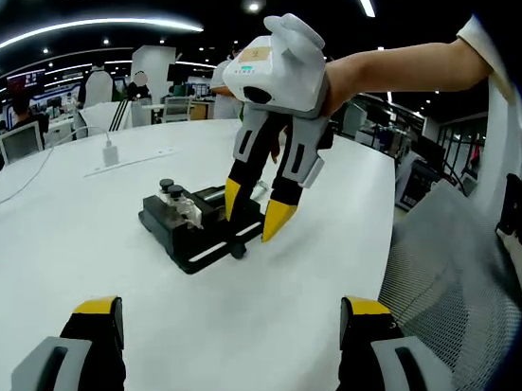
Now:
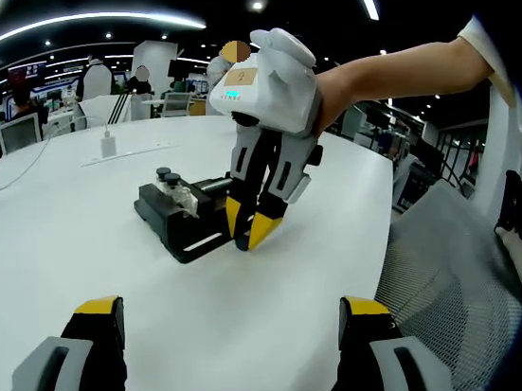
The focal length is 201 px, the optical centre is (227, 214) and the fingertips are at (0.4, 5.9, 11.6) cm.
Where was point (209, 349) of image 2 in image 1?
[214, 356]
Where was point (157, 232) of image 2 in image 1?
[163, 243]
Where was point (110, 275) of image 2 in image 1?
[113, 285]
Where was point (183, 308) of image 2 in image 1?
[189, 317]
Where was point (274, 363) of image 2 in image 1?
[278, 367]
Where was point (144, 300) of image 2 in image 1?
[148, 309]
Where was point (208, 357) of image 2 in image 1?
[213, 364]
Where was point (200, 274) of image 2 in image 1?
[205, 283]
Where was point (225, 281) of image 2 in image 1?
[231, 290]
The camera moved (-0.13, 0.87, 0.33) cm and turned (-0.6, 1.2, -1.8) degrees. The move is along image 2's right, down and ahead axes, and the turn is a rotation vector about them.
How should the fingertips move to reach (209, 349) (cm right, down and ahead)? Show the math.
Same point in image 1: (214, 356)
Lens distortion: too large to triangulate
Depth by eye ≈ 12.7 cm
Right of the camera ≈ -1.4 cm
Down from the camera ≈ 10.2 cm
Offset = (right, down, depth) - fingertips = (-1.4, 10.2, 12.7) - (0.4, 5.9, 11.6) = (-1.8, 4.3, 1.1) cm
Is that point where the fingertips would close? no
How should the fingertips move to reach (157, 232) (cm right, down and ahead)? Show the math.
Same point in image 1: (163, 243)
Lens distortion: small
Without the rotation = (163, 243) rotated by (0.6, -1.2, 1.8) degrees = (158, 239)
Parallax in y = 239 - 232 = 7 px, too small to triangulate
Depth by eye ≈ 22.1 cm
Right of the camera ≈ -8.1 cm
Down from the camera ≈ 2.0 cm
Offset = (right, down, depth) - fingertips = (-8.1, 2.0, 22.1) - (0.4, 5.9, 11.6) = (-8.5, -3.9, 10.5) cm
Is that point where the fingertips would close? no
